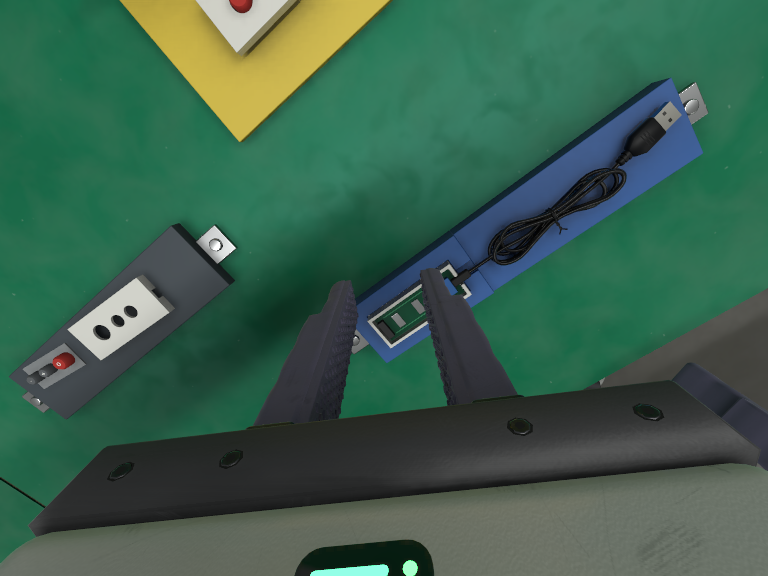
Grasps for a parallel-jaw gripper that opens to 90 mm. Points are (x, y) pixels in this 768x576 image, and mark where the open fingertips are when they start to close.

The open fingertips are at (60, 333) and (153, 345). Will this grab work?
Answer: No

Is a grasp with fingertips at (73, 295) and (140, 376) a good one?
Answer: Yes

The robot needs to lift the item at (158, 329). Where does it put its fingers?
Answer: [[86, 286], [165, 355]]

